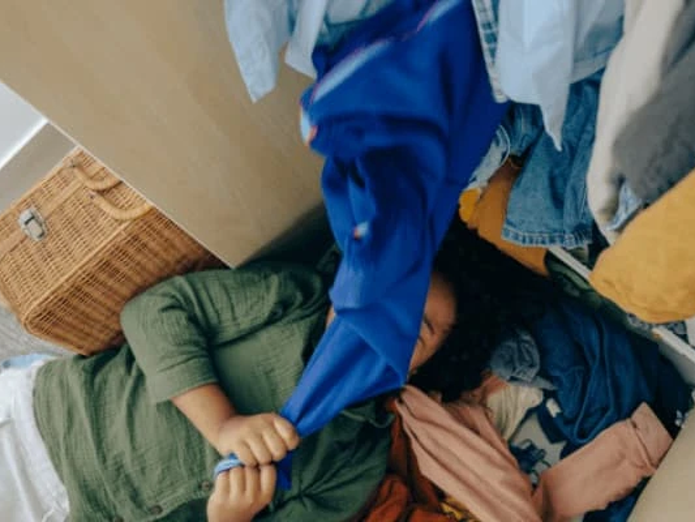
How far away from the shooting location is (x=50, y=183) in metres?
1.04

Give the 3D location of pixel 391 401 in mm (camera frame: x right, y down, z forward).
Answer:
(73, 232, 1075)

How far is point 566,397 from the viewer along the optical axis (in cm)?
104

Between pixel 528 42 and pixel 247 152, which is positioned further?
pixel 247 152

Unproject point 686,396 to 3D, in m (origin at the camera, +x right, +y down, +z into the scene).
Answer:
(0.52, 0.21, 1.03)

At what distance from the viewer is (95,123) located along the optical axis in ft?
2.19

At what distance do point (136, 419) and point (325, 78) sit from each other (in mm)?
660

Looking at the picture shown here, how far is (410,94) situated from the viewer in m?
0.53

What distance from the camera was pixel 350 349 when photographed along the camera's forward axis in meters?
0.81

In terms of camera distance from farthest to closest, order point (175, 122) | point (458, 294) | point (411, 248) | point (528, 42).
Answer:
1. point (458, 294)
2. point (175, 122)
3. point (411, 248)
4. point (528, 42)

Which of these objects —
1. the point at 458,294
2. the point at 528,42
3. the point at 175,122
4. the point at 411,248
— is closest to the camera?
the point at 528,42

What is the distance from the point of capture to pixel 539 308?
1023 mm

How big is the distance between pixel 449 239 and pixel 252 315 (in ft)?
1.05

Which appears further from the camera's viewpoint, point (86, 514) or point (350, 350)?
point (86, 514)

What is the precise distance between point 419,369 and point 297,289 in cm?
25

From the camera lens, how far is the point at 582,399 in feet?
3.40

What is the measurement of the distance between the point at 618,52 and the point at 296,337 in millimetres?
674

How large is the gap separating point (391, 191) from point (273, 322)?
1.61 feet

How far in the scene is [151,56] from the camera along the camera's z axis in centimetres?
65

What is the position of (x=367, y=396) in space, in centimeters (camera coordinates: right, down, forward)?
(3, 18, 86)

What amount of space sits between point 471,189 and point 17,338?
1.06 metres

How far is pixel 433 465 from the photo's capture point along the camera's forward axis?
1.03 meters

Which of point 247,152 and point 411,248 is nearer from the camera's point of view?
point 411,248
